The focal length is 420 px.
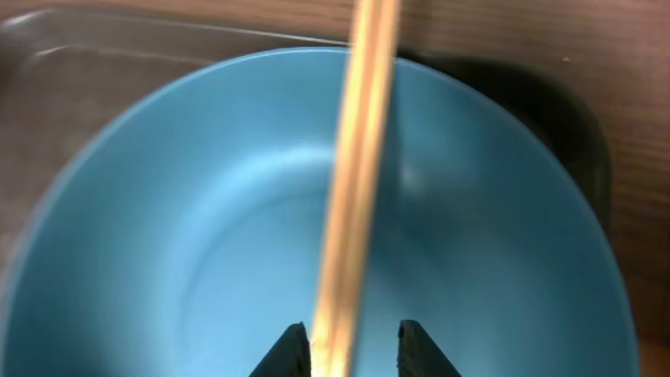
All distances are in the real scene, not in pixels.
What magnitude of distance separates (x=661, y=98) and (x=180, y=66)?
0.764ft

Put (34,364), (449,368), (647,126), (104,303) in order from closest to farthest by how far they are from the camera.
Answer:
(449,368), (34,364), (104,303), (647,126)

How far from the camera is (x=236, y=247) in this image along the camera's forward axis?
18.5 centimetres

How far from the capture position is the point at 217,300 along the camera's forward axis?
7.10 inches

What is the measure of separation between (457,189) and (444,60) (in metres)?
0.074

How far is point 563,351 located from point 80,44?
10.06 inches

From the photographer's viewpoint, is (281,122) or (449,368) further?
(281,122)

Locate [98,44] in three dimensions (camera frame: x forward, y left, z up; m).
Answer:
(0.216, 0.119, 0.072)

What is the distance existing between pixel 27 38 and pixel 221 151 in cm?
12.9

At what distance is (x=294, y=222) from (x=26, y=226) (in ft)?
0.416

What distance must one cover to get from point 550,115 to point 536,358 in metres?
0.109

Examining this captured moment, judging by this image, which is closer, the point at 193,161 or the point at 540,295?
the point at 540,295

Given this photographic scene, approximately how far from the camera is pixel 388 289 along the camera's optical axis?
0.177 m

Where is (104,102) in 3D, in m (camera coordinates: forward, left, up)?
(0.211, 0.113, 0.042)

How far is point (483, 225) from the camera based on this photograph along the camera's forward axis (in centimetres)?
16.4

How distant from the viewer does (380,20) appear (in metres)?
0.147

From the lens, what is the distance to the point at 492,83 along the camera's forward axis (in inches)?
7.93

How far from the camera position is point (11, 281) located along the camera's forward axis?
0.465ft

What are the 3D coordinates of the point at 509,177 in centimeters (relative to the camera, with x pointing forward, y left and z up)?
(15.1, -6.3, 0.4)

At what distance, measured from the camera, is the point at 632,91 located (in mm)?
199

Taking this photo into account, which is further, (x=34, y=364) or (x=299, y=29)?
(x=299, y=29)

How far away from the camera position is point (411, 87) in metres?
0.156

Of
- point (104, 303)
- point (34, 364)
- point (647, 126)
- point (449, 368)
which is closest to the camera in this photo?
point (449, 368)
